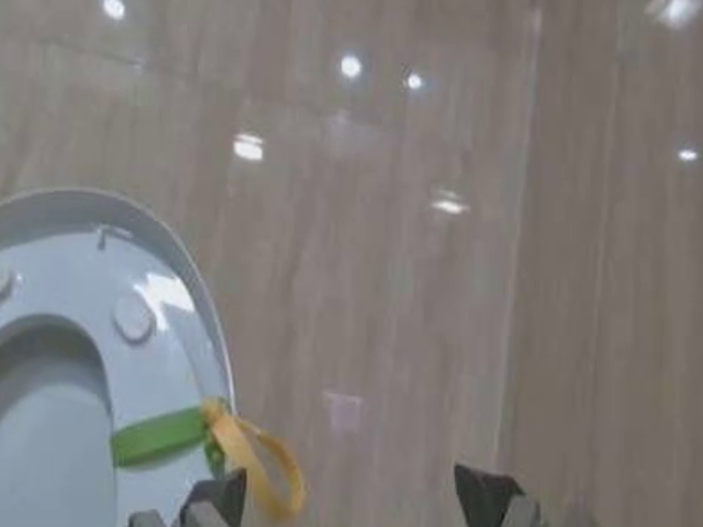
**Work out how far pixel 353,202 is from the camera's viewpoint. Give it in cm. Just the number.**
83.1

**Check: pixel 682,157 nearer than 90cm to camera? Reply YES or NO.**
YES.

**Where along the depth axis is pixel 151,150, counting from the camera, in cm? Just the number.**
81.5

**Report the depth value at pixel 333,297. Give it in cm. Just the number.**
81.2

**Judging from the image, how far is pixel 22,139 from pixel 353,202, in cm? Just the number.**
46.4

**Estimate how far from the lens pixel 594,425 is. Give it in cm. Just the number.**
54.9

